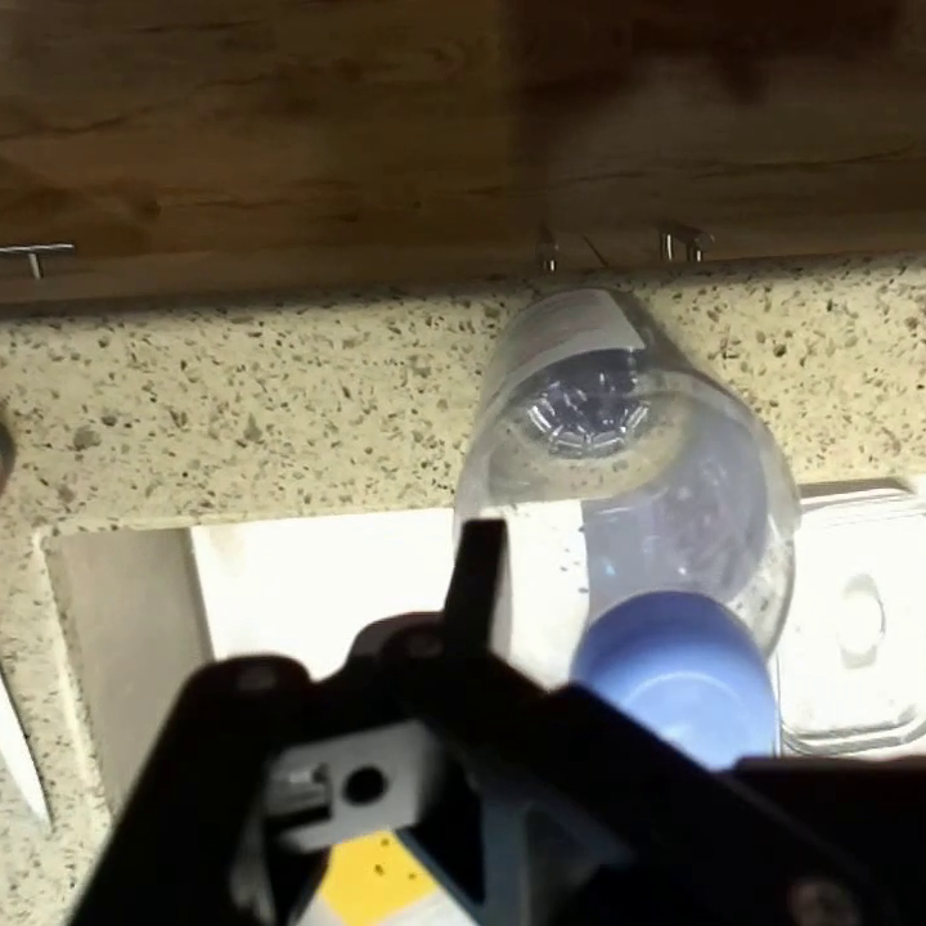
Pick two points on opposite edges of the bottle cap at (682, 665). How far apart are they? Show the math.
True span ≈ 3.2 cm
Edges: (601, 615), (778, 726)
Span in pixels = √((778 − 601)² + (726 − 615)²) = 209 px
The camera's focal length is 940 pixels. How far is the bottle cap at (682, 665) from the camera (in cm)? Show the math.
Depth = focal length × true span / span in pixels = 940 × 3.2 / 209 = 14.4 cm
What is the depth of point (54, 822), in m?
0.414
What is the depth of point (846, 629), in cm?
59.5
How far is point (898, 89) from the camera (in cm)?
119.7
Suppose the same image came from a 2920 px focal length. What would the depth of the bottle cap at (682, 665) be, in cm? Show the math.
Depth = focal length × true span / span in pixels = 2920 × 3.2 / 209 = 44.7 cm
